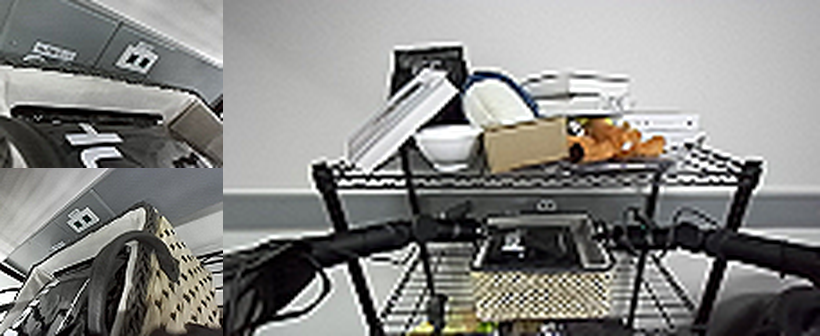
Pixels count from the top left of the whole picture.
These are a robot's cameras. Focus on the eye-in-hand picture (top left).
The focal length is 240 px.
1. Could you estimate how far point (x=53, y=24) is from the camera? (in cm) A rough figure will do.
25 centimetres
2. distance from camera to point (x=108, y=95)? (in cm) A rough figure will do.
31 centimetres
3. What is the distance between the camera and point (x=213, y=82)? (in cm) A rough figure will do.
55 centimetres
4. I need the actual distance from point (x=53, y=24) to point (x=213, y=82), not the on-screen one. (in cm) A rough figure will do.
41 centimetres
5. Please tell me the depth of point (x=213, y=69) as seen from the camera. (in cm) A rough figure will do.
51 centimetres
